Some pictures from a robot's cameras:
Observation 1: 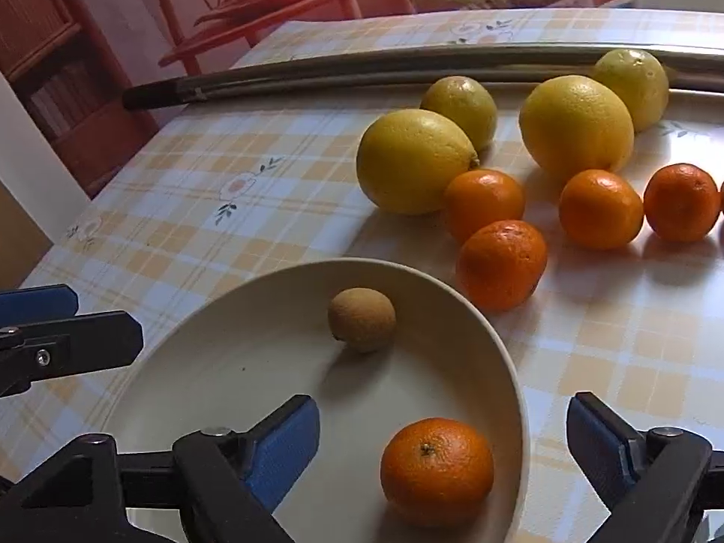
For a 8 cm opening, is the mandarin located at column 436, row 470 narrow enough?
Yep
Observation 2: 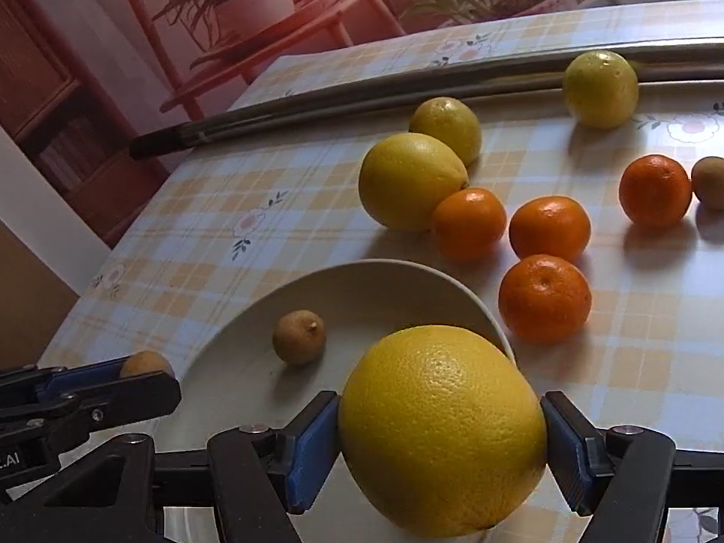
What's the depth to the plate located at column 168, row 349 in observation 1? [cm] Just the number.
26.4
